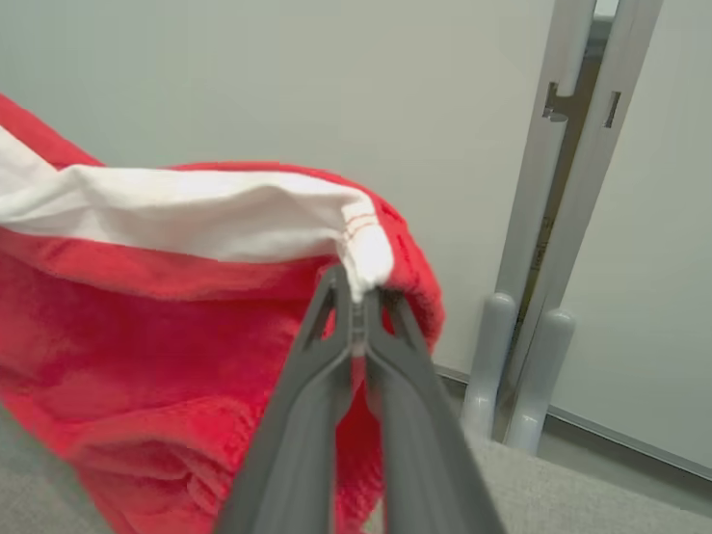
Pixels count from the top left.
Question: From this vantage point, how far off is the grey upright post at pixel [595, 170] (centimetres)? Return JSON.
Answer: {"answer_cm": 47.2}

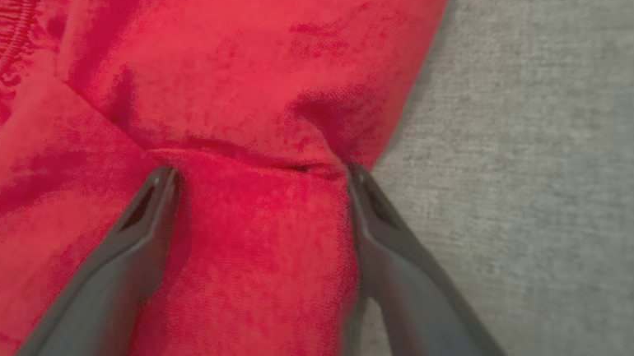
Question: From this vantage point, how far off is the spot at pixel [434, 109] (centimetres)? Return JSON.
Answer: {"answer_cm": 10.9}

